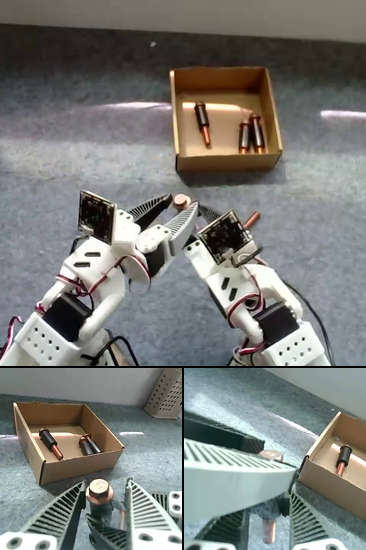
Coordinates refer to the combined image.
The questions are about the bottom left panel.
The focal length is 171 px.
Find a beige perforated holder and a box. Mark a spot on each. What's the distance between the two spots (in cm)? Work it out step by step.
Beige perforated holder: pixel (174, 391), depth ≈ 56.5 cm
Box: pixel (77, 468), depth ≈ 27.1 cm
Difference in the image plane ≈ 37.2 cm
Depth difference = 56.5 - 27.1 = 29.4 cm
Distance = √(difference in the image plane² + depth difference²) = √(37.2² + 29.4²) = 47.4 cm
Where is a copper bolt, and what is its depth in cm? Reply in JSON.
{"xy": [99, 491], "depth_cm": 12.0}
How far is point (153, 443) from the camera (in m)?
0.462
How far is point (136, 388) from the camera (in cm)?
57.9
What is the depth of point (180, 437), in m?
0.551
